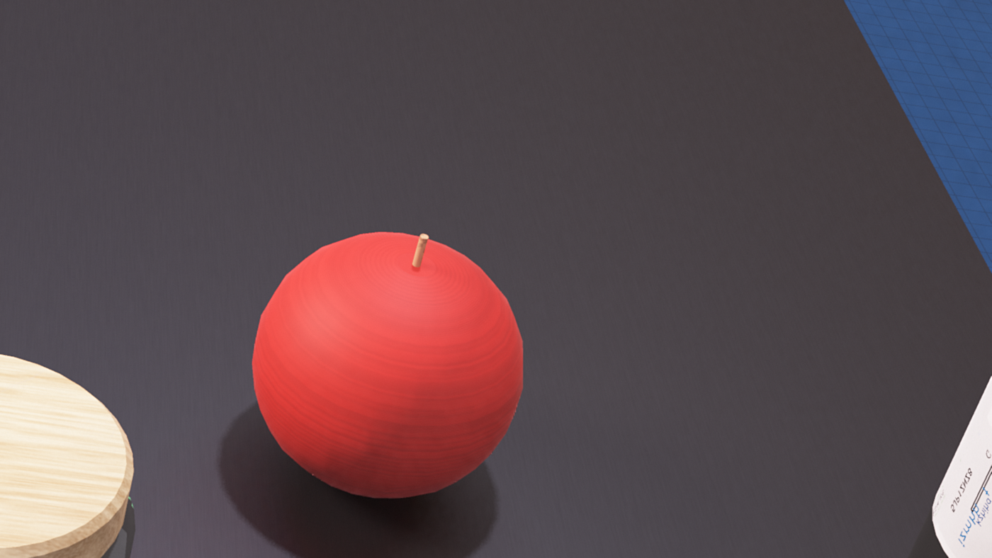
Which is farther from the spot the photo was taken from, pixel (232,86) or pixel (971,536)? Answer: pixel (232,86)
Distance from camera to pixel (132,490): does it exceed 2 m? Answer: no
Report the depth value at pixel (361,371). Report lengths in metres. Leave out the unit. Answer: 0.640
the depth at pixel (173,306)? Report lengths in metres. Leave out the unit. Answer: 0.740
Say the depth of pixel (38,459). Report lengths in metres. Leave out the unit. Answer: 0.521
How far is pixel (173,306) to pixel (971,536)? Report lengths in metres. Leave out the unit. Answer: 0.267
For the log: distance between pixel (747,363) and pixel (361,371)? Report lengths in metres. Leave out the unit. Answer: 0.202
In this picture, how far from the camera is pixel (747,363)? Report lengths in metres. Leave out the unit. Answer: 0.796
